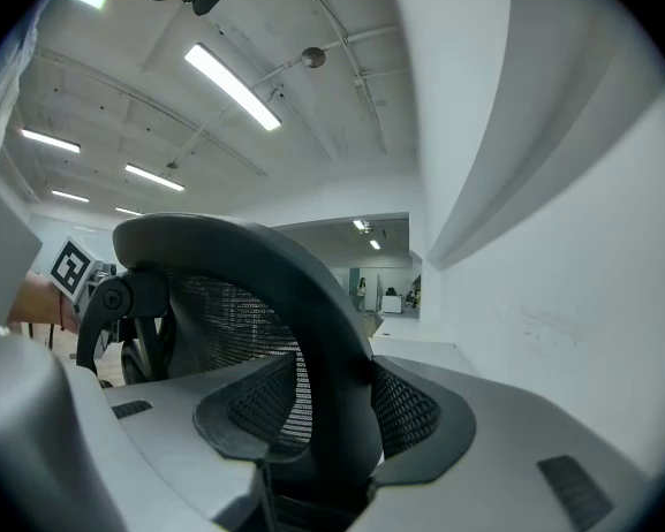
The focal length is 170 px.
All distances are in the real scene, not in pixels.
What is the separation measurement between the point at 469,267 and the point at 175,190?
649.0 centimetres

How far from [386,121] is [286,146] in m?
1.617

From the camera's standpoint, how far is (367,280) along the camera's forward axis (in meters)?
5.619

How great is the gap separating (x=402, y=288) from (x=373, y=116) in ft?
15.414

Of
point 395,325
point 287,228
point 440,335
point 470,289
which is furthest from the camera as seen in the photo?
point 287,228

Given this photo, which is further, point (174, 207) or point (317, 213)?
point (174, 207)

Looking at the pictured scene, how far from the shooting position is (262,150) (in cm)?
255.1

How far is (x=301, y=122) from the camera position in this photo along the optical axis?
189.0cm

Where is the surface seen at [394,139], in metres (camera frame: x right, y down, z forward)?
(0.833, -1.690, 1.971)

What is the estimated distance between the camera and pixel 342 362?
0.347ft

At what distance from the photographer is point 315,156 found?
2681 millimetres

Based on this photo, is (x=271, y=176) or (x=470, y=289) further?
(x=271, y=176)

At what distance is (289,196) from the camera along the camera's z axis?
115.16 inches

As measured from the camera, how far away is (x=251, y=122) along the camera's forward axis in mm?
1940

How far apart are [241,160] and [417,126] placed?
2876mm

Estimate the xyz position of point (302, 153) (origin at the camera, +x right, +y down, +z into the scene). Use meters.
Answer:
(-0.499, -1.905, 2.633)

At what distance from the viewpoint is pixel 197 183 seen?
11.818ft

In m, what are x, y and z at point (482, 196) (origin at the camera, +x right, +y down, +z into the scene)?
(0.558, -0.263, 0.509)

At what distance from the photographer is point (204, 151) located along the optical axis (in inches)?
100.27

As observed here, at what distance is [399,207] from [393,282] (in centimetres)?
372.7

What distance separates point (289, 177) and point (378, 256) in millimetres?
3807

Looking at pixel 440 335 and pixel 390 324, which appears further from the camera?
pixel 390 324

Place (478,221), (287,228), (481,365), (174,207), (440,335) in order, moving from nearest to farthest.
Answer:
(481,365) → (478,221) → (440,335) → (287,228) → (174,207)
